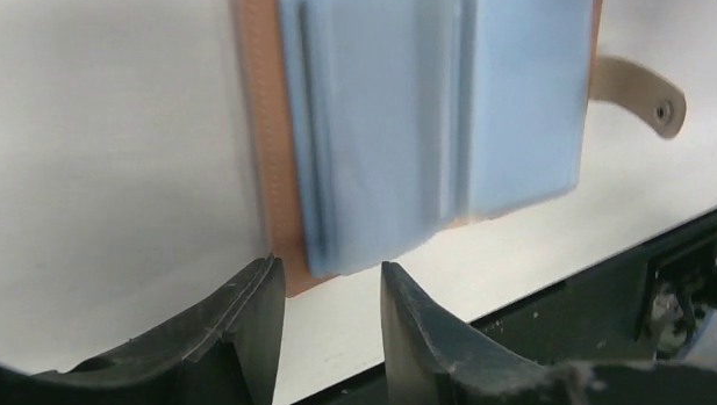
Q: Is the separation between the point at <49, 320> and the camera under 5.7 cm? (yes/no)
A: no
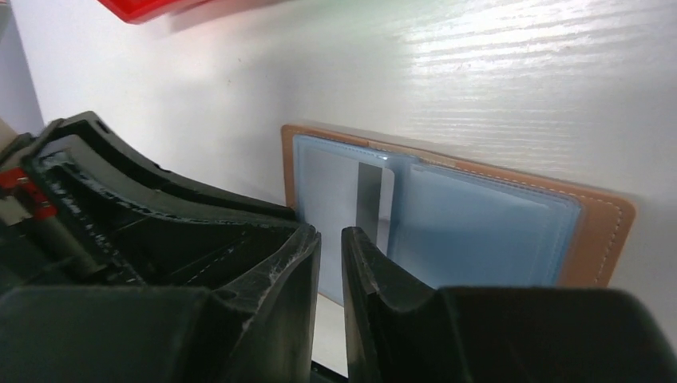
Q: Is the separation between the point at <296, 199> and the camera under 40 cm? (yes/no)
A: yes
